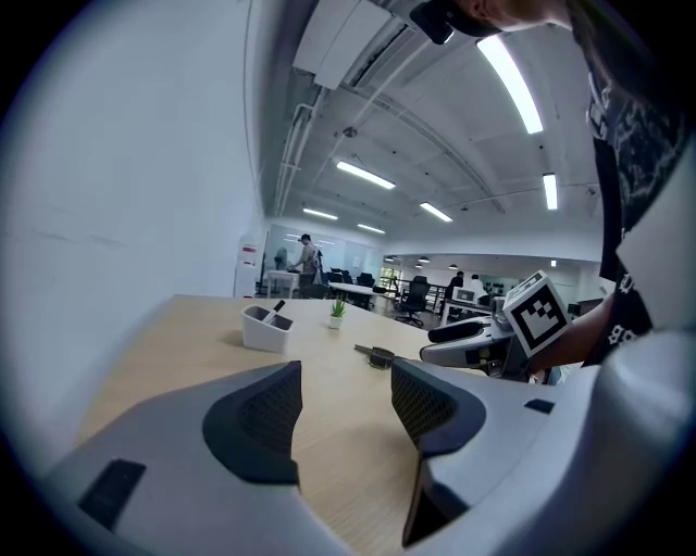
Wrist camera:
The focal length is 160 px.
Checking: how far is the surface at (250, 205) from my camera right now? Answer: 246.1 cm
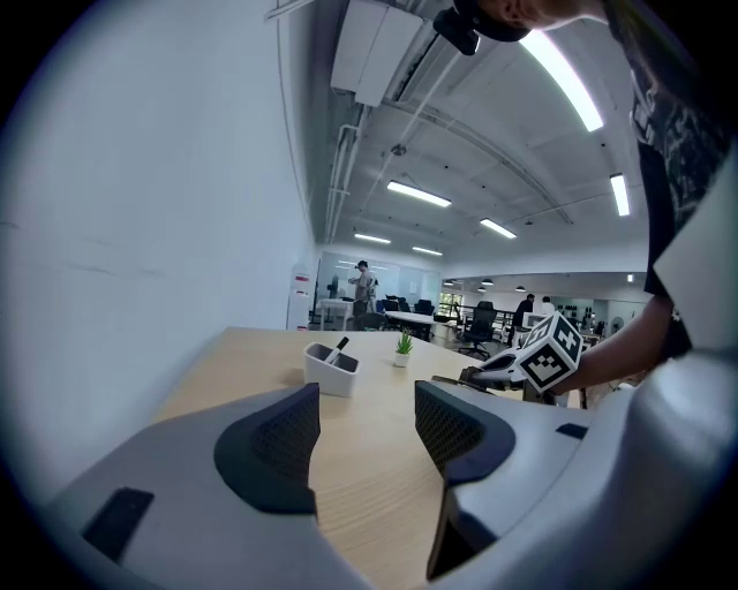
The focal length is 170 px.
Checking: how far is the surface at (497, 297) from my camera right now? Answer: 468.6 cm
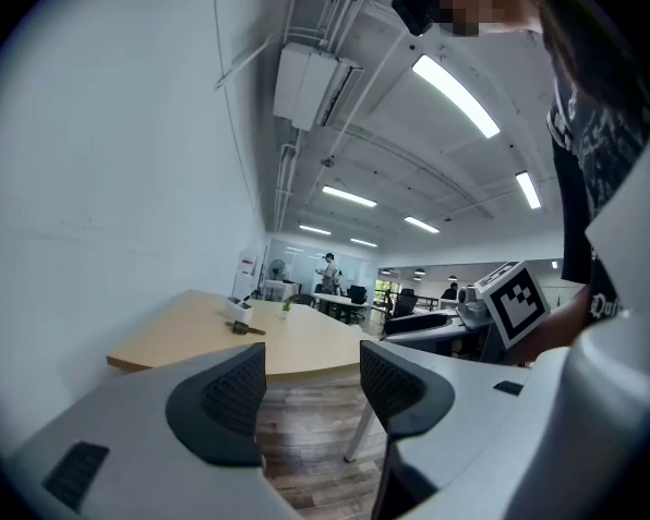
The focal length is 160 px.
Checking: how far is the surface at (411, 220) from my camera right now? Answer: 391.5 cm
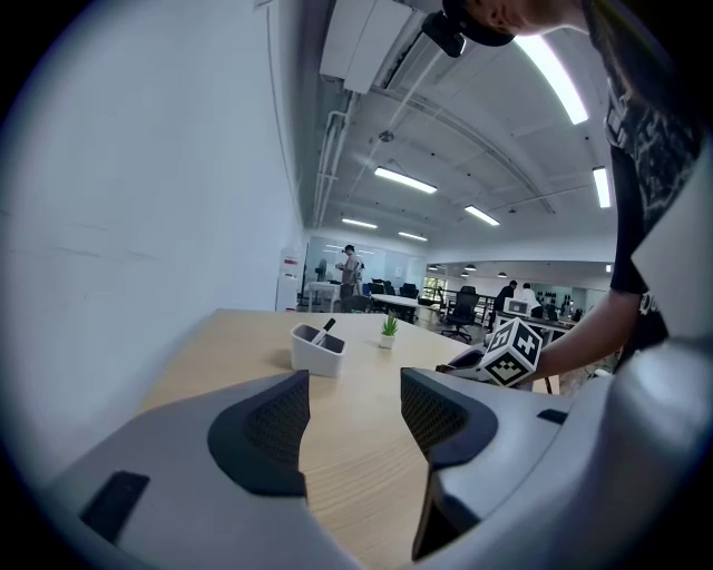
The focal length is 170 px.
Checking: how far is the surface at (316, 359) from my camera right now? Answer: 34.0 cm
